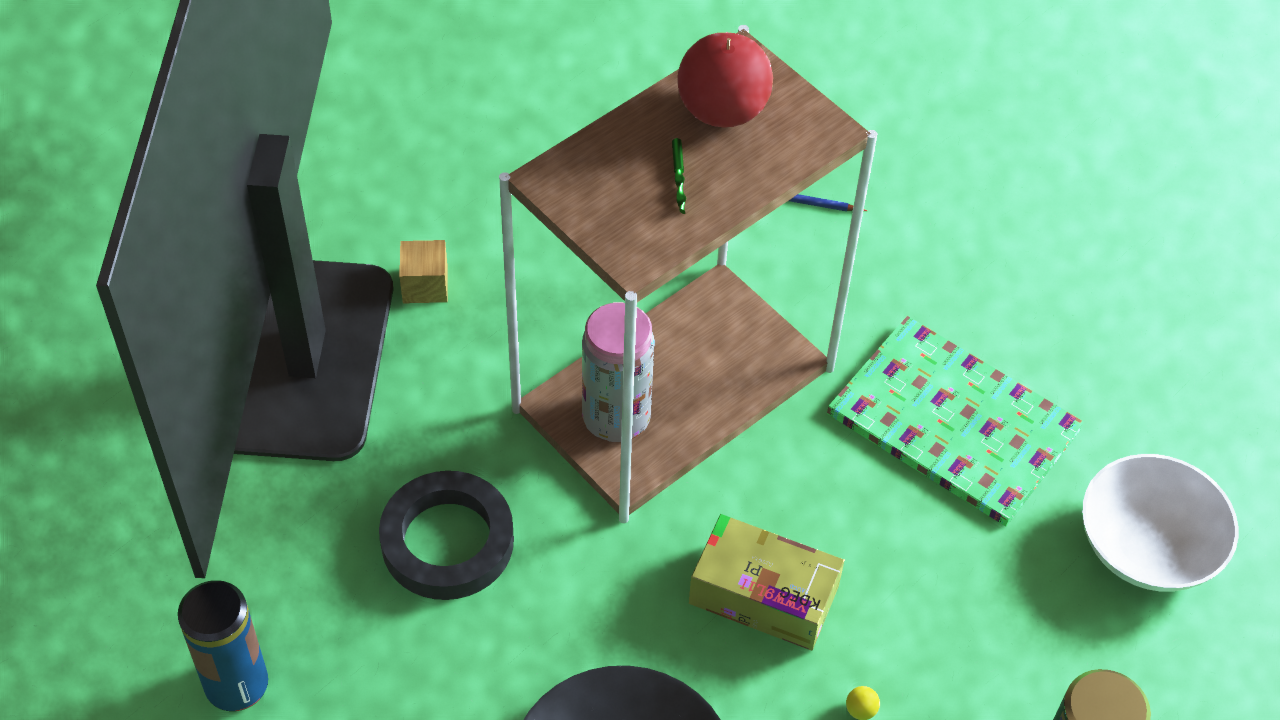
Query: how far away is the monitor @ (x=226, y=260) from the spot at (x=1268, y=689)
Measure in meters. Just the number.
Result: 0.93
Query: Estimate how far from the lens the spot at (x=1123, y=468) is. Measure in meters. Just the number.
Result: 1.71
Query: distance from camera to the block @ (x=423, y=271)? Measure in meters. Just the number.
Result: 1.81
Query: what depth is the monitor @ (x=226, y=260) at
Measure in meters. Just the number.
Result: 1.51
